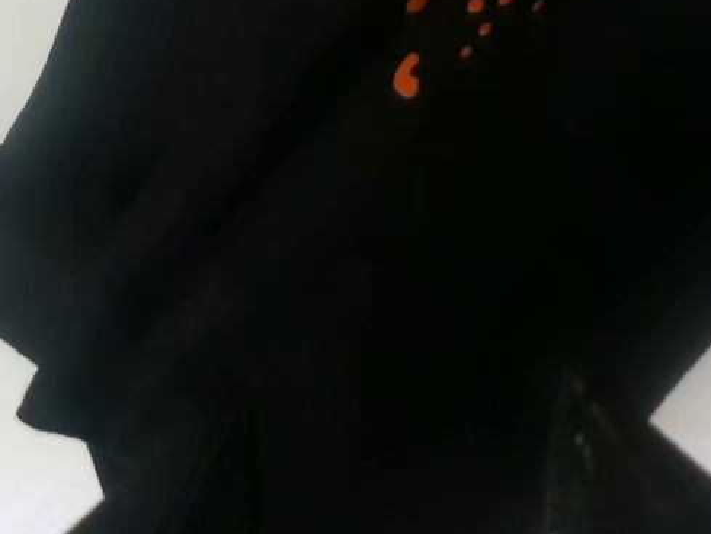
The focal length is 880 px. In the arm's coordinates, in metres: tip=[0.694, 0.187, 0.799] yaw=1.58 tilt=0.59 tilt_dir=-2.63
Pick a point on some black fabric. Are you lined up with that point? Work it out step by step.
Black fabric: pixel (300, 291)
Spot straight below the gripper: (466, 375)
Gap right in the image: about -0.034 m
Gap up in the image: about 0.016 m
Image right, in the arm's axes = (cos(yaw), sin(yaw)) = (cos(1.58), sin(1.58)) = (-0.009, 1.000)
Image up, in the arm's axes = (-sin(yaw), cos(yaw)) = (-1.000, -0.009)
Move = gap right * image right + gap up * image up = -0.034 * (-0.009, 1.000) + 0.016 * (-1.000, -0.009) = (-0.016, -0.034) m
New position = tip + move = (0.694, 0.187) + (-0.016, -0.034) = (0.678, 0.153) m
Length of the move = sqrt((-0.016)^2 + (-0.034)^2) = 0.038 m
Lined up (within 0.02 m)? 0.038 >= 0.02, so no
